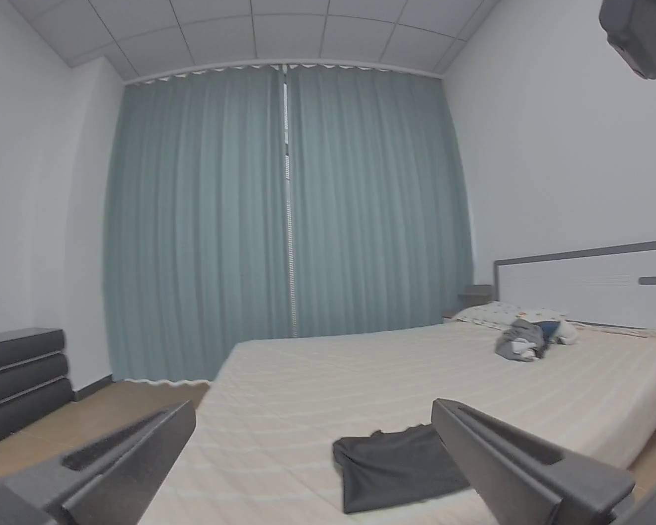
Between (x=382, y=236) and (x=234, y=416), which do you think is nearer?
(x=234, y=416)

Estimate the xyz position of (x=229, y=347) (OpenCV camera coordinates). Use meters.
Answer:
(-0.775, 0.671, 1.880)

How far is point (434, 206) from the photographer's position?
2241 mm

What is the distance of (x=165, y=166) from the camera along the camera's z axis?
1.89 metres

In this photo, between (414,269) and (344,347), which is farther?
(414,269)

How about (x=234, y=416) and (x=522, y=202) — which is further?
(x=522, y=202)

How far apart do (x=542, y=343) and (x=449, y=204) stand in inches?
66.16

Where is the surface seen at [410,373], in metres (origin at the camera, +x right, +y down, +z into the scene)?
(0.310, 0.408, 0.886)

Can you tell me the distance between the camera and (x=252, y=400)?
0.70m

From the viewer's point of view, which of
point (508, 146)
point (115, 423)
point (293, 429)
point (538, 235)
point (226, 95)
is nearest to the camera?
point (293, 429)

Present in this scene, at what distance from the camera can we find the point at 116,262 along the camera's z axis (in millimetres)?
1755

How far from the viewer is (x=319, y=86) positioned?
7.149ft

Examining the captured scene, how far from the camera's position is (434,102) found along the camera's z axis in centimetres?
235.1

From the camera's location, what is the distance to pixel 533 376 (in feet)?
2.29

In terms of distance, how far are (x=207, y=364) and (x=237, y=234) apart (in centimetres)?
107.8

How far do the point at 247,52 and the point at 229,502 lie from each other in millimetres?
2928

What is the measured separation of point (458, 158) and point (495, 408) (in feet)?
7.90

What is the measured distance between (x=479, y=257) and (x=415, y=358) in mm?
1566

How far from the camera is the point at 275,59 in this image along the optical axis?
6.870ft

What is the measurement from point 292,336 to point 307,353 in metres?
0.72

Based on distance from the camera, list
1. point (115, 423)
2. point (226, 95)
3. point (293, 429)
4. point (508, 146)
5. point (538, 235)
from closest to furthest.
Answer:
point (293, 429) → point (115, 423) → point (538, 235) → point (508, 146) → point (226, 95)

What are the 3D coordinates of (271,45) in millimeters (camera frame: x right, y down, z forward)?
(-477, -1974, 1913)

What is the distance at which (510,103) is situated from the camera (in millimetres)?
1573
